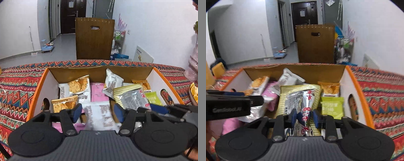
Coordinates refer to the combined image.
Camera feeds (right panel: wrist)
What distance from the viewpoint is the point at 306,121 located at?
0.119m

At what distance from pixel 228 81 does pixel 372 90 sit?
1.405ft

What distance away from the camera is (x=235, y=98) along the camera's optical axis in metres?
0.076

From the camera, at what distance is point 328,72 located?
22.5 centimetres

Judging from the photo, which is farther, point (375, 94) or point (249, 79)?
point (249, 79)

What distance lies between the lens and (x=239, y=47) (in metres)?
2.268

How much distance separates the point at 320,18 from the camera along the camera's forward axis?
318.1 centimetres

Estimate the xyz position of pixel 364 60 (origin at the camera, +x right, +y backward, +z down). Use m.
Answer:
(0.786, -0.994, -0.378)

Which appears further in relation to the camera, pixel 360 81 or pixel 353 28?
pixel 353 28

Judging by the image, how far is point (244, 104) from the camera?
3.30 inches

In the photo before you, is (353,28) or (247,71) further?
(353,28)

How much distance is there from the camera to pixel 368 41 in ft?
2.761

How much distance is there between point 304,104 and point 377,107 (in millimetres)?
190

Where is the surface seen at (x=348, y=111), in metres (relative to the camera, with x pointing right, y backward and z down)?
(0.084, -0.162, 0.042)

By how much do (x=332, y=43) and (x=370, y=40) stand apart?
21.19 inches

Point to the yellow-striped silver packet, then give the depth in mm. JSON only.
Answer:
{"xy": [300, 98], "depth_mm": 167}

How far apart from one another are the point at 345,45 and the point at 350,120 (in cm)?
165.5

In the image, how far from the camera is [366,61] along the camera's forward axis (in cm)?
95.4
